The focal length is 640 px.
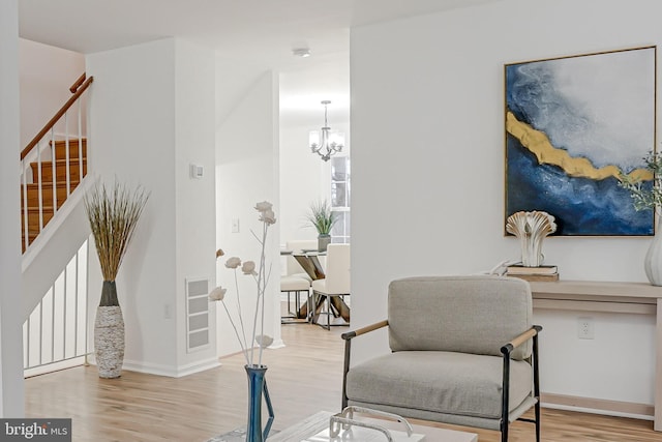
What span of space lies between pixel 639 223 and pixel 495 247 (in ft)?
2.82

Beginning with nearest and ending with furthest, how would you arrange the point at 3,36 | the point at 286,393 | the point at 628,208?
the point at 3,36 → the point at 628,208 → the point at 286,393

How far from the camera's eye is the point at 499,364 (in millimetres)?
2941

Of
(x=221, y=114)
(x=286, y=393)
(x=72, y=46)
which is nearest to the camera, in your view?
(x=286, y=393)

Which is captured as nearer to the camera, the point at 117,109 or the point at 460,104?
the point at 460,104

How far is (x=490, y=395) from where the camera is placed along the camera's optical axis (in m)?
2.68

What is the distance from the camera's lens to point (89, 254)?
5488mm

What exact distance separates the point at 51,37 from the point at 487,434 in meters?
4.24

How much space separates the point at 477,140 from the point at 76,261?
3.63 metres

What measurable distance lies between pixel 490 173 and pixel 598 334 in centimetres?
118

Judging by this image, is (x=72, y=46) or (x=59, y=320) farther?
(x=59, y=320)

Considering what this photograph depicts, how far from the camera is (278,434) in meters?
2.29

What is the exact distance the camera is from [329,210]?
901 cm

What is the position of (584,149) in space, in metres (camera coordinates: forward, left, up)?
(3.82, -1.51, 0.42)

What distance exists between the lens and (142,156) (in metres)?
5.19

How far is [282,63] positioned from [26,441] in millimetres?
4783

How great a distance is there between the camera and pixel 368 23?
15.0 ft

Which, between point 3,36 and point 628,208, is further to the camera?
point 628,208

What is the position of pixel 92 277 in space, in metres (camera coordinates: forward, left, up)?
(5.46, 2.03, -0.48)

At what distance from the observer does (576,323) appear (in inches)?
154

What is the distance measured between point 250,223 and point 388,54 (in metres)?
2.38

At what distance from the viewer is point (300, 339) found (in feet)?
21.3

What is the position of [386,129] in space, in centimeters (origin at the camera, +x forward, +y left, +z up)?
(454, -39, 64)
